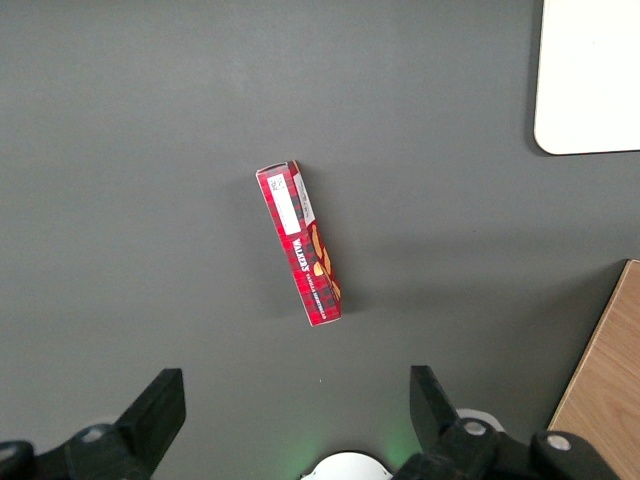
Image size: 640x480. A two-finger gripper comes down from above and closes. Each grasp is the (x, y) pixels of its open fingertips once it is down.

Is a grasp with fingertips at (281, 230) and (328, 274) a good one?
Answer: No

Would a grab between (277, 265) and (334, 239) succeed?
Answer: Yes

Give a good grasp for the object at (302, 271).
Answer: [[282, 249], [322, 236]]

